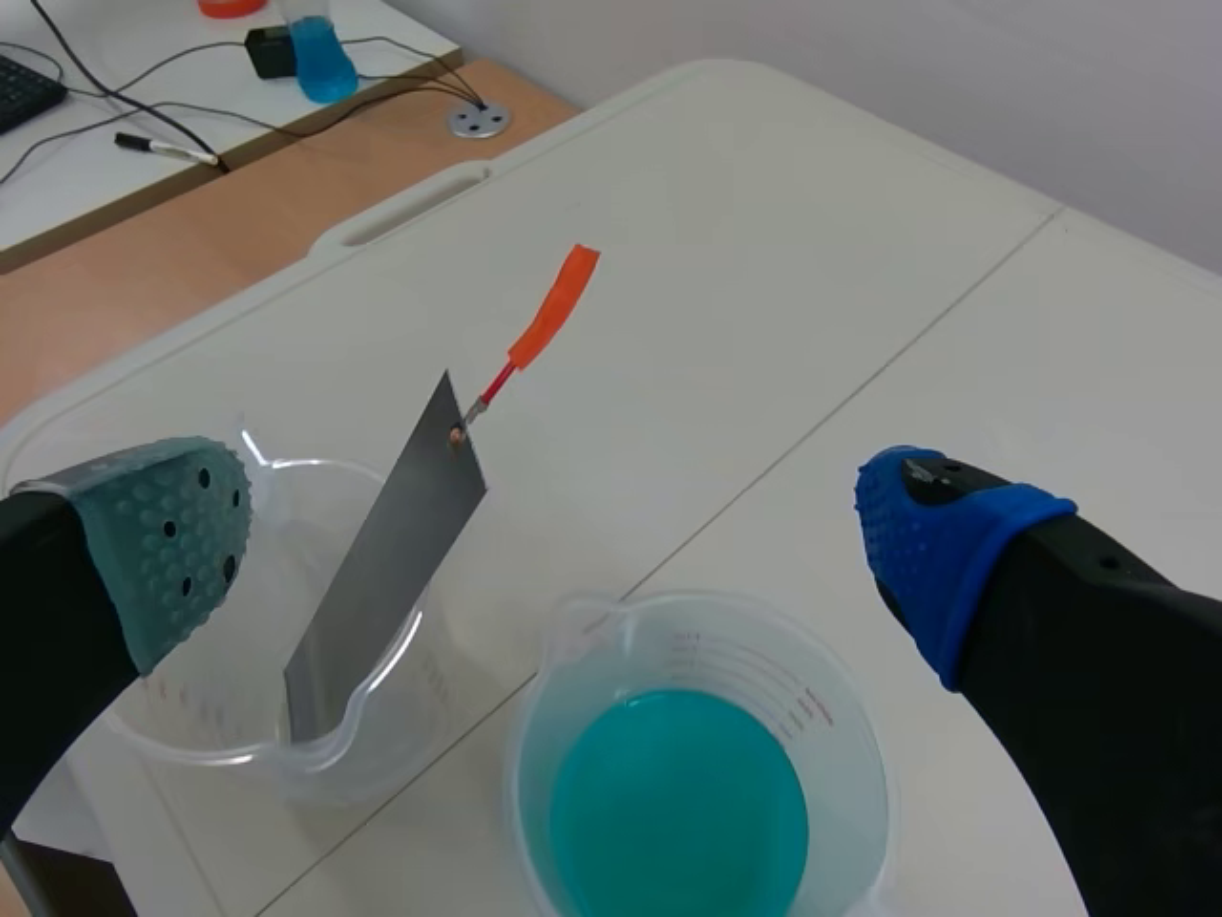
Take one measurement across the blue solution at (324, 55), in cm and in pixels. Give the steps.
Actual size: about 6.0 cm
Edges: (296, 70), (341, 48)
Apparent size = sqrt((341 - 296)^2 + (70 - 48)^2) = 50 px
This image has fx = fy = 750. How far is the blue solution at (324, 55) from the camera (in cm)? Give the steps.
Distance = focal length * actual size / apparent size = 750 * 6.0 / 50 = 90.0 cm
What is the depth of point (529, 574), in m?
0.304
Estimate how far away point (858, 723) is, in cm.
19.6
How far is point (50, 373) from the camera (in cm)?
66.8
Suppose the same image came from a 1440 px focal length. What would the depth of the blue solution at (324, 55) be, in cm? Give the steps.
Distance = focal length * actual size / apparent size = 1440 * 6.0 / 50 = 172.8 cm
